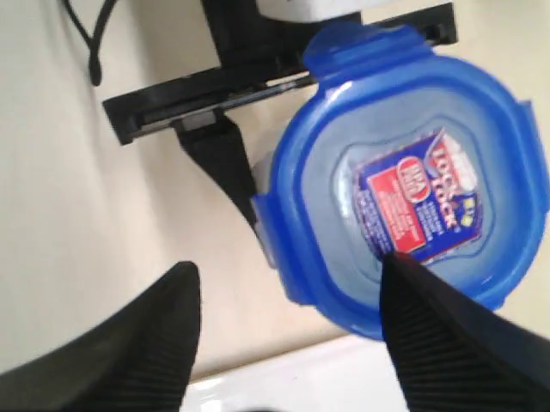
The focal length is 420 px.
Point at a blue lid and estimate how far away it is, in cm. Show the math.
Pixel: (413, 156)
Edges: (357, 332), (454, 58)
Apparent size = sqrt((454 - 357)^2 + (332 - 58)^2) = 291 px
Real size: about 8.6 cm
Distance = focal length * real size / apparent size = 420 * 8.6 / 291 = 12.4 cm
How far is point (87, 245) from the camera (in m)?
0.25
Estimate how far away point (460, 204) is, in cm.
13.4
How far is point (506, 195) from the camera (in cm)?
13.8
